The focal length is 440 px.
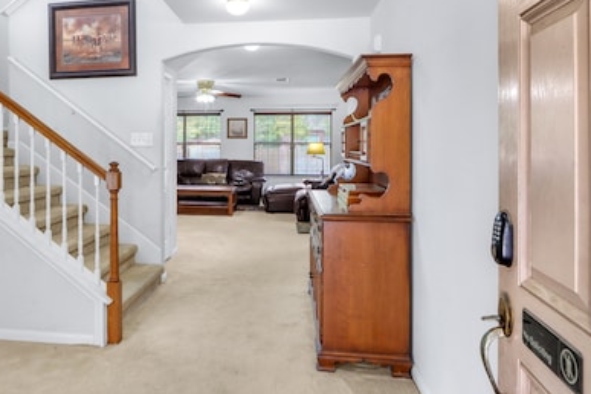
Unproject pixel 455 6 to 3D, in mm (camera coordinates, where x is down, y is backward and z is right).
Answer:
(-773, -1822, 633)

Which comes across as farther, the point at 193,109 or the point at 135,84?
the point at 193,109

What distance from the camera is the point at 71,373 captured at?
241 cm

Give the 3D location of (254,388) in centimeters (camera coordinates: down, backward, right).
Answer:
(99, -244, -24)

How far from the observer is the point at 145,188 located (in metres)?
4.04

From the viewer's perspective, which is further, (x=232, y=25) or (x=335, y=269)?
(x=232, y=25)

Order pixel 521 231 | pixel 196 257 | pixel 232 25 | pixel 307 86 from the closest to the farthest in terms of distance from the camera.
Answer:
pixel 521 231 → pixel 232 25 → pixel 196 257 → pixel 307 86

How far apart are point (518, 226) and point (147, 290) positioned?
3.21 metres

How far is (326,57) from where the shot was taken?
572cm

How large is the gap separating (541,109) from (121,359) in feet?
8.36

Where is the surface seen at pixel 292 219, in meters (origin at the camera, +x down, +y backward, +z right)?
(0.33, -7.31, -0.10)

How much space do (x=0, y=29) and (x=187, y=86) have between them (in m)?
4.09

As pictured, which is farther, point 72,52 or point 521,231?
point 72,52

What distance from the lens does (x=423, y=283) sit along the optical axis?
2399mm

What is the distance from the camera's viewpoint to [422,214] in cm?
239

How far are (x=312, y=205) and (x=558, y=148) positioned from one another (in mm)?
2168

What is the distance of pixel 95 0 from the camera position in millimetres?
3835

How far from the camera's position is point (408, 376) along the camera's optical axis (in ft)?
8.70

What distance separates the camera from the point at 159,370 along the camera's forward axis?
2.53 metres

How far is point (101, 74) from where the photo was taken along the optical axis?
388 cm

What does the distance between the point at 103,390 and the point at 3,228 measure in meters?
1.24

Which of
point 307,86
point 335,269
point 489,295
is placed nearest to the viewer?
point 489,295

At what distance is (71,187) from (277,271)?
218 cm
